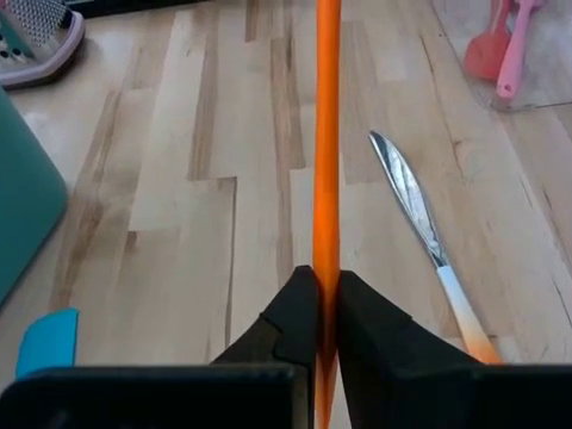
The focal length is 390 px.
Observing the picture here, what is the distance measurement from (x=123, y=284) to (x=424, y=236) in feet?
0.719

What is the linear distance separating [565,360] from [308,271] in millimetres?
203

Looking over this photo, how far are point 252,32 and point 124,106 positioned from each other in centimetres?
16.0

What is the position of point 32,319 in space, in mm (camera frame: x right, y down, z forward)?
(-181, 75, 273)

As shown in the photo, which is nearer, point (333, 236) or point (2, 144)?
point (333, 236)

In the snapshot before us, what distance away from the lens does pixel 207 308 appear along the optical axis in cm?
26.3

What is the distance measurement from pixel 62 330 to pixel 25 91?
296mm

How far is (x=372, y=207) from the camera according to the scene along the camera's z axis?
0.288 m

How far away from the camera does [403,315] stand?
3.02 inches

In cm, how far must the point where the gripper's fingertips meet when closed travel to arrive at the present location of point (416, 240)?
18.0

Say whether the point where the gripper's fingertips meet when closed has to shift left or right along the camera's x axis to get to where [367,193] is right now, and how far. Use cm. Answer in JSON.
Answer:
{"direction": "right", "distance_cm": 5.2}

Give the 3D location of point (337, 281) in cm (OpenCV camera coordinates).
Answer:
(1.3, 1.7, 9.7)

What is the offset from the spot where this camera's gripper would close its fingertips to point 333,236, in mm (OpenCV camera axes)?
(3, -14, 3)

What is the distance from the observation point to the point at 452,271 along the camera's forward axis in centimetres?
25.3

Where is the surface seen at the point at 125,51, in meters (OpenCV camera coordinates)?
(-0.182, -0.185, 0.439)

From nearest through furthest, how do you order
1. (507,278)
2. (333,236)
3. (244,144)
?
(333,236) < (507,278) < (244,144)

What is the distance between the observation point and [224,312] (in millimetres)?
259

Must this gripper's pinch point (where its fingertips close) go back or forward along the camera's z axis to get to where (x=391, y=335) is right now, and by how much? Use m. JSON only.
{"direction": "back", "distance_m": 0.041}

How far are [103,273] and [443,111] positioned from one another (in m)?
0.306

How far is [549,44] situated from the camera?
35.8cm

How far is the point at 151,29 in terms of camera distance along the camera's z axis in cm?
45.7

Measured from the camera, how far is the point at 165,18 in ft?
1.529

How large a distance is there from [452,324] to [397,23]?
0.318m

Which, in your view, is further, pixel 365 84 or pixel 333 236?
pixel 365 84

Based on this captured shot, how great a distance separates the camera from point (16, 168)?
10.35 inches

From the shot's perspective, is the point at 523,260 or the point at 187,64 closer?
the point at 523,260

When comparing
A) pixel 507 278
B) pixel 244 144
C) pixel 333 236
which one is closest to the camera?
pixel 333 236
